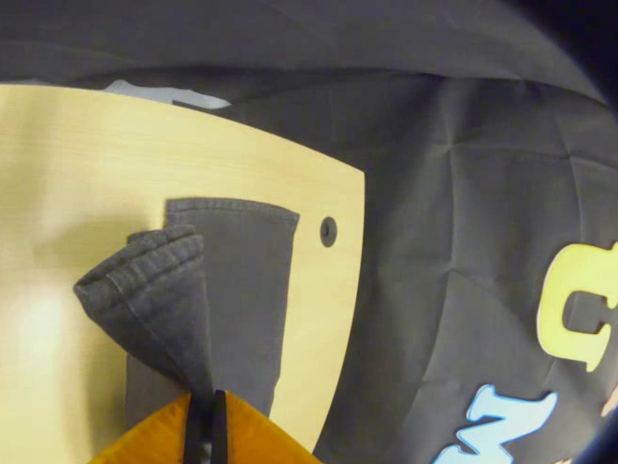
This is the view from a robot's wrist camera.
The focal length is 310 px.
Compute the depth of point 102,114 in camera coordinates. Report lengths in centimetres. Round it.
25cm.
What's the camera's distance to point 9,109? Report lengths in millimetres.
Around 161mm.
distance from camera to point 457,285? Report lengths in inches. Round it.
The depth is 31in.
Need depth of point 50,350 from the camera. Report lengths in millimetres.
I'd estimate 199mm.
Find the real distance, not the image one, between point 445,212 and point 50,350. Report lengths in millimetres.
Roughly 976mm.
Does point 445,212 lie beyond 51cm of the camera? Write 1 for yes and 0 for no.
1
